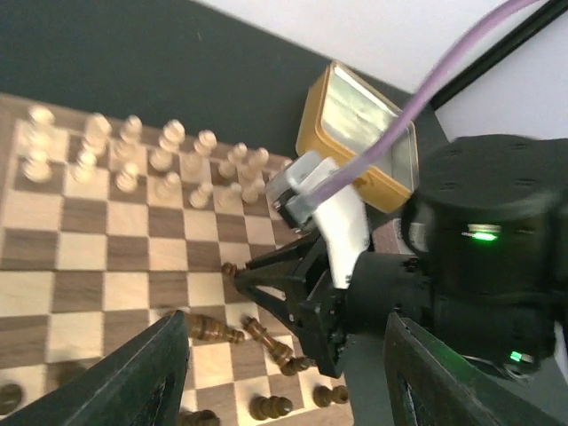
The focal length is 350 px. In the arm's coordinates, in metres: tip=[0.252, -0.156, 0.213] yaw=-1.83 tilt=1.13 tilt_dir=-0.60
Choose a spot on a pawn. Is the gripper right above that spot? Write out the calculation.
Pawn: pixel (275, 407)
Where the gripper would land: (126, 393)
Gap right in the picture: about 0.092 m
Gap up in the picture: about -0.005 m
Picture right, in the arm's axes = (cos(yaw), sin(yaw)) = (cos(-1.83), sin(-1.83)) = (-0.256, -0.967)
Picture up, in the arm's axes = (-sin(yaw), cos(yaw)) = (0.967, -0.256)
Move = gap right * picture right + gap up * picture up = 0.092 * (-0.256, -0.967) + (-0.005) * (0.967, -0.256) = (-0.028, -0.088) m
New position = tip + move = (0.252, -0.156) + (-0.028, -0.088) = (0.224, -0.244) m
Length of the move = sqrt((-0.028)^2 + (-0.088)^2) = 0.092 m
Lined up (within 0.02 m)? 0.092 >= 0.02, so no
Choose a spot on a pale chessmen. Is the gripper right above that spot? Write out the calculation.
Pale chessmen: pixel (127, 177)
Where the gripper would land: (126, 393)
Gap right in the picture: about -0.039 m
Gap up in the picture: about 0.151 m
Picture right, in the arm's axes = (cos(yaw), sin(yaw)) = (cos(-1.83), sin(-1.83)) = (-0.256, -0.967)
Picture up, in the arm's axes = (-sin(yaw), cos(yaw)) = (0.967, -0.256)
Move = gap right * picture right + gap up * picture up = -0.039 * (-0.256, -0.967) + 0.151 * (0.967, -0.256) = (0.156, -0.001) m
New position = tip + move = (0.252, -0.156) + (0.156, -0.001) = (0.408, -0.157) m
Length of the move = sqrt(0.156^2 + (-0.001)^2) = 0.156 m
Lined up (within 0.02 m)? 0.156 >= 0.02, so no
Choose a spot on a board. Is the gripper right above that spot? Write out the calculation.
Board: pixel (98, 257)
Where the gripper would land: (126, 393)
Gap right in the picture: about -0.040 m
Gap up in the picture: about 0.086 m
Picture right, in the arm's axes = (cos(yaw), sin(yaw)) = (cos(-1.83), sin(-1.83)) = (-0.256, -0.967)
Picture up, in the arm's axes = (-sin(yaw), cos(yaw)) = (0.967, -0.256)
Move = gap right * picture right + gap up * picture up = -0.040 * (-0.256, -0.967) + 0.086 * (0.967, -0.256) = (0.093, 0.017) m
New position = tip + move = (0.252, -0.156) + (0.093, 0.017) = (0.345, -0.139) m
Length of the move = sqrt(0.093^2 + 0.017^2) = 0.095 m
Lined up (within 0.02 m)? 0.095 >= 0.02, so no
